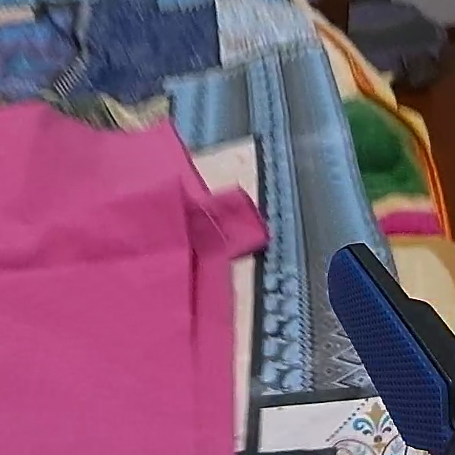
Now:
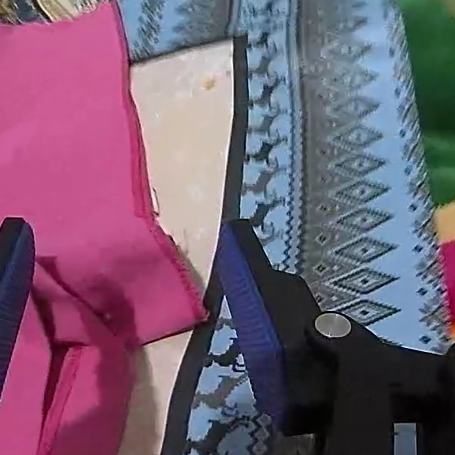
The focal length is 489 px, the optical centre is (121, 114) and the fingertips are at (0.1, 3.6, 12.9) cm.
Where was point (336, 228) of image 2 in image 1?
[321, 218]
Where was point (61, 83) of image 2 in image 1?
[147, 161]
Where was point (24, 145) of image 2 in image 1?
[125, 191]
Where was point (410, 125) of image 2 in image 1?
[355, 171]
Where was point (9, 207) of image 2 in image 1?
[119, 221]
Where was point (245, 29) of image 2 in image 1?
[259, 130]
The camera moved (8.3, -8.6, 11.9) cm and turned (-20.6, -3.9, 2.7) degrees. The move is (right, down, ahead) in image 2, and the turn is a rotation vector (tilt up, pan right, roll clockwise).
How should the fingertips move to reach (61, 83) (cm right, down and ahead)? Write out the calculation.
Same point in image 1: (147, 161)
Lens distortion: small
Corrected for the turn = (147, 161) rotated by (20.6, 3.9, -2.7) degrees = (180, -20)
Parallax in x = 180 - 61 = 119 px
Pixels from centre = 180 - 121 = 59 px
Depth = (focal length * move right - pixels from centre * move ahead) / parallax = (489 * 8.3 - 59 * 11.9) / 119 = (4058.7 - 702.1) / 119 = 3356.6 / 119 = 28.2 cm
Right of the camera = (x - centre x) * depth / focal length = (61 - 121) * 28.2 / 489 = -3.5 cm
Down from the camera = (y - centre y) * depth / focal length = (83 - 114) * 28.2 / 489 = -1.8 cm
From the fingertips = (right, down, depth) - fingertips = (-3.5, -1.8, 28.2) - (0.1, 3.6, 12.9) = (-3.6, -5.4, 15.3) cm
Would closing now pinch that exact spot? no
